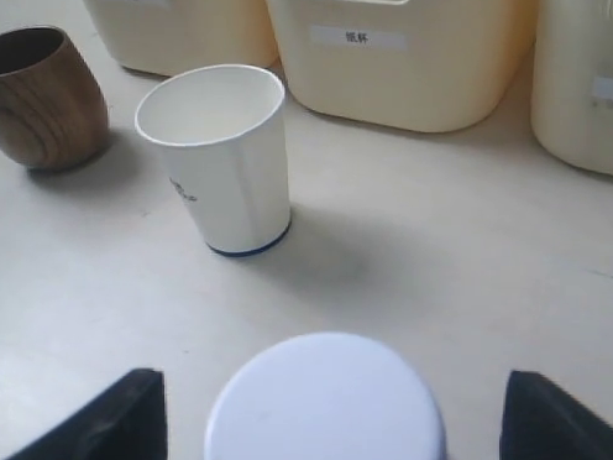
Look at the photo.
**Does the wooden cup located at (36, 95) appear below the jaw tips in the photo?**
No.

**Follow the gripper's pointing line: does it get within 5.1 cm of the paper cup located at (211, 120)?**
No.

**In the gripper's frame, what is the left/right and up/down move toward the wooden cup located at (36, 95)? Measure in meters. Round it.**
Left by 0.18 m; up by 0.03 m.

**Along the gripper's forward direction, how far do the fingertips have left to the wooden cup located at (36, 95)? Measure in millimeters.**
~278 mm.

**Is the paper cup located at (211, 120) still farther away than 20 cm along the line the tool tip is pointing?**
Yes.

